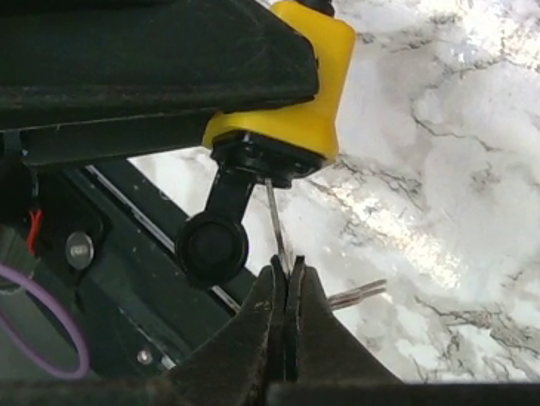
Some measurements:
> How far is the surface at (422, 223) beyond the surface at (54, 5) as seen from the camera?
9 inches.
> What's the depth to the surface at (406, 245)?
14 inches.
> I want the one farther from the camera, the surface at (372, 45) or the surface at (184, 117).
The surface at (372, 45).
